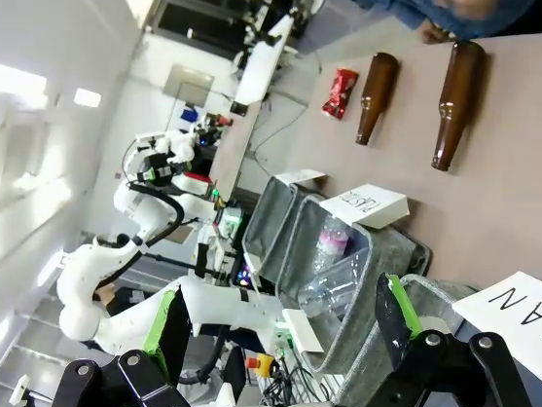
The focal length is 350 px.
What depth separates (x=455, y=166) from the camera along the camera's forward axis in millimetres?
433

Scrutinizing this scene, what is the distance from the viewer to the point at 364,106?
65.3 cm

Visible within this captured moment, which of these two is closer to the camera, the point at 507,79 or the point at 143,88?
the point at 507,79

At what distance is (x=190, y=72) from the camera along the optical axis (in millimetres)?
4676

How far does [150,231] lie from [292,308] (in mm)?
497

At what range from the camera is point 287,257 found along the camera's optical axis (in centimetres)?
65.6

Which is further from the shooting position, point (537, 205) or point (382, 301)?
point (537, 205)

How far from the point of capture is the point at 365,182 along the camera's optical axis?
667 mm

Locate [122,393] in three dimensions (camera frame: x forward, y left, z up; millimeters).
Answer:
(89, 44, -57)

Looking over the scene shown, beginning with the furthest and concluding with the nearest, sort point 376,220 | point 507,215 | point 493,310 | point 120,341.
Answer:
point 120,341
point 376,220
point 507,215
point 493,310

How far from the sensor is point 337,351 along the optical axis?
43.1 cm

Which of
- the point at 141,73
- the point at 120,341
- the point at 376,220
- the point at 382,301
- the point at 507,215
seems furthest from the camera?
the point at 141,73

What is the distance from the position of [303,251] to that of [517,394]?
23.48 inches

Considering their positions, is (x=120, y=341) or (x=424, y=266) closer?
(x=424, y=266)

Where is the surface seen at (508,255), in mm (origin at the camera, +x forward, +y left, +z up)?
(316, -252, -53)

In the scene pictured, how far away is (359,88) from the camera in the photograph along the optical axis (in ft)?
2.513

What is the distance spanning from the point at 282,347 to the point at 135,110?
4.591 m

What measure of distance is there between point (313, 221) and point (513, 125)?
1.289 ft

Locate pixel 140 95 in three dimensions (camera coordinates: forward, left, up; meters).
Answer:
(4.700, 1.853, 1.548)

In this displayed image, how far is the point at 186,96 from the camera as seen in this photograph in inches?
186.57

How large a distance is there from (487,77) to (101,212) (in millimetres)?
5317

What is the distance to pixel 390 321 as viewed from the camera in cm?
12.3

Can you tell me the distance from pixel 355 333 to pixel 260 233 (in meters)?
0.442
